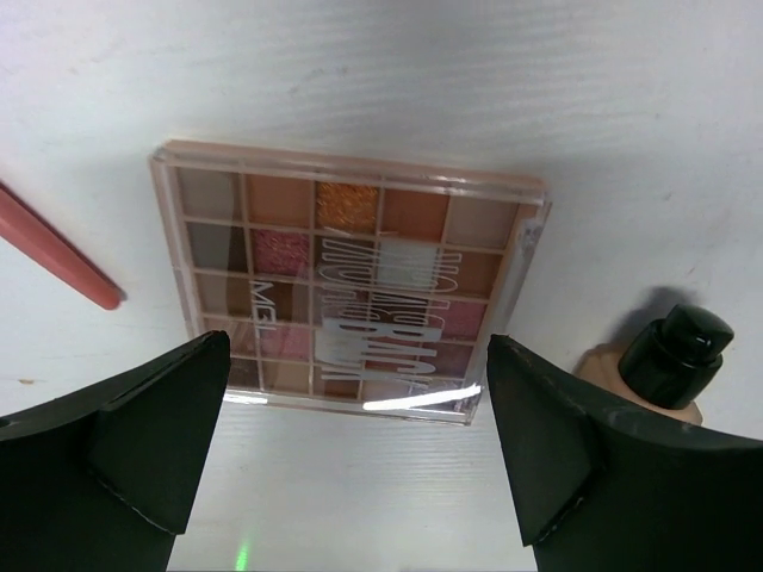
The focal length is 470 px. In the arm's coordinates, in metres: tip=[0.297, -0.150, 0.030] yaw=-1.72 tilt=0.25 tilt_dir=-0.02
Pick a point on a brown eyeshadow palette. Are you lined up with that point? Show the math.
Brown eyeshadow palette: at (359, 280)
Spot straight below the gripper: (357, 322)
Error right in the picture ≈ 0.001 m
Error up in the picture ≈ 0.017 m
Picture right, in the arm's axes = (cos(yaw), sin(yaw)) = (cos(-1.72), sin(-1.72)) = (-0.149, -0.989)
Picture up, in the arm's axes = (-sin(yaw), cos(yaw)) = (0.989, -0.149)
Move = error right × picture right + error up × picture up = 0.001 × (-0.149, -0.989) + 0.017 × (0.989, -0.149) = (0.017, -0.004) m
Goal = tip + move = (0.297, -0.150) + (0.017, -0.004) = (0.314, -0.154) m
Distance to move = √(0.017² + (-0.004)²) = 0.017 m
Lined up (within 0.02 m)? 0.017 < 0.02, so yes
